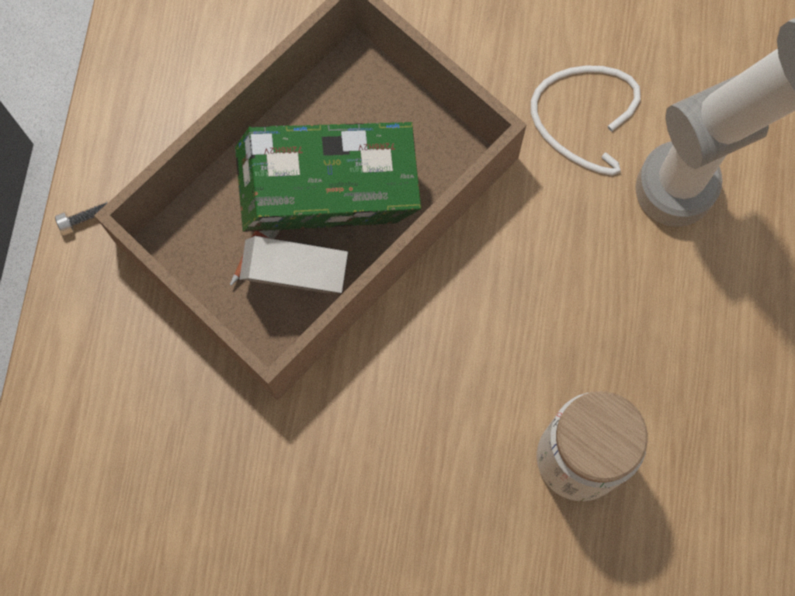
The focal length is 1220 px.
Q1. Depth ordering question: the jar located at column 592, row 445 in front of the bolt located at column 76, row 219 relative to the camera? True or false?
A1. True

Q2. I want to know how far the spot at pixel column 317, row 226 is from the camera.
A2. 103.0 centimeters

Q3. How far from the camera would you say the block located at column 293, row 265 is?
A3. 98.3 centimeters

Q4. Along the viewing direction, how far away is the spot at pixel column 225, row 172?
A4. 107.3 centimeters

